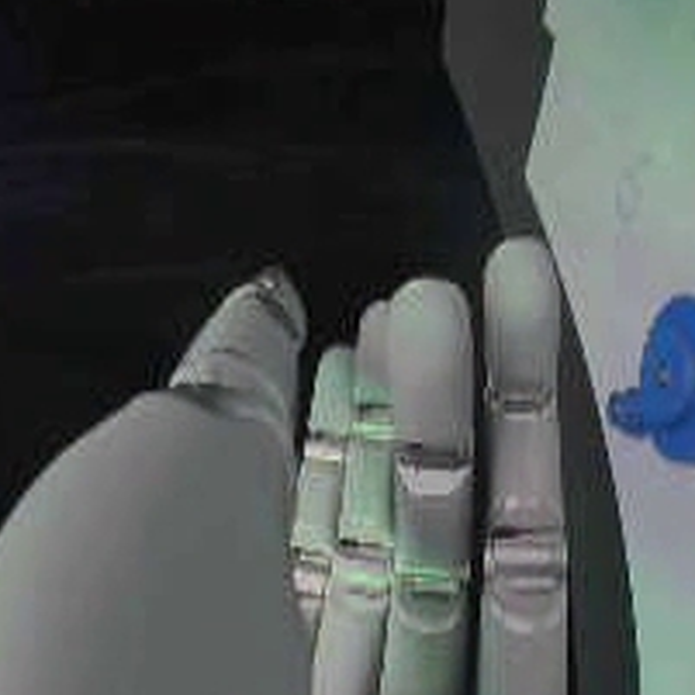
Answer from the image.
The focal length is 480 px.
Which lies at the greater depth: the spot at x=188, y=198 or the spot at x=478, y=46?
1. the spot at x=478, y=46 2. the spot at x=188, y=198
2
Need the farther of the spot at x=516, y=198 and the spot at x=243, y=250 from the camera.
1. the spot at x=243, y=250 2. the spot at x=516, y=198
1
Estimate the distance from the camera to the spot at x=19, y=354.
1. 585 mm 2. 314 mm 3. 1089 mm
1
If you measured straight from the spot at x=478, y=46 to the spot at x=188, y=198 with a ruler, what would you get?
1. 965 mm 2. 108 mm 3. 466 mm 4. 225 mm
3
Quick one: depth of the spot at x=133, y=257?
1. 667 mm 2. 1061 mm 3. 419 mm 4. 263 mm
1
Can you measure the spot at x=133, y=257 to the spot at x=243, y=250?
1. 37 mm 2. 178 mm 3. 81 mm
2
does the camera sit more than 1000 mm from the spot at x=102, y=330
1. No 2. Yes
1
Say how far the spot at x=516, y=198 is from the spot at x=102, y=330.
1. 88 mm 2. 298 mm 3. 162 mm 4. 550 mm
4
